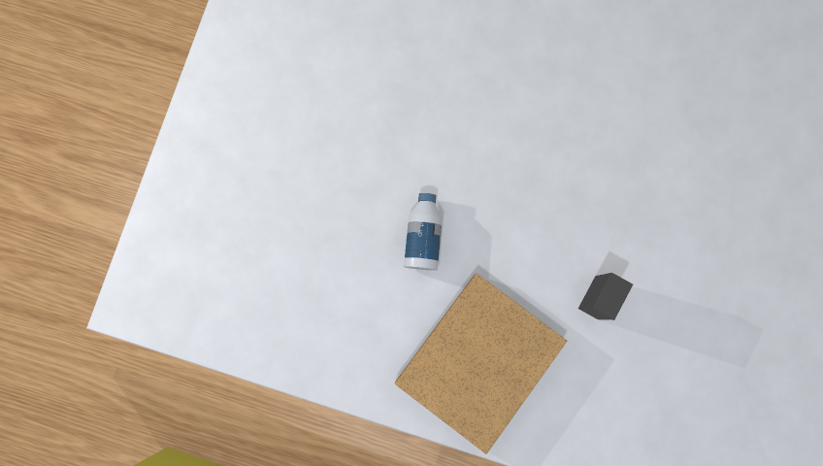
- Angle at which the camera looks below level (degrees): 83
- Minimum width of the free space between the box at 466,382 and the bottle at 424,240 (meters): 0.05
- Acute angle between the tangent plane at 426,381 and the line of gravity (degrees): 90
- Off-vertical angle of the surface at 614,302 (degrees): 90
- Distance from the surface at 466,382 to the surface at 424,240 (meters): 0.24
